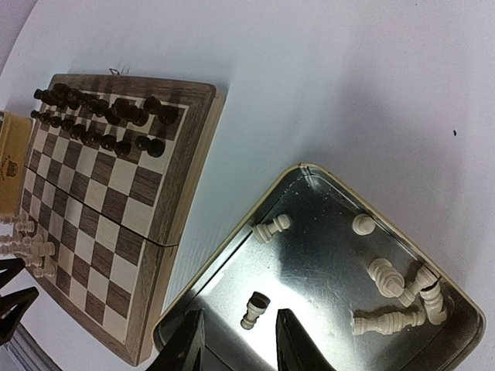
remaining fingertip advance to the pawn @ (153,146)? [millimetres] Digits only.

147

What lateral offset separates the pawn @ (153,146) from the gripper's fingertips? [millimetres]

left: 72

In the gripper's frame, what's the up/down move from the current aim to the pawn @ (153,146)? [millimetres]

up: 23

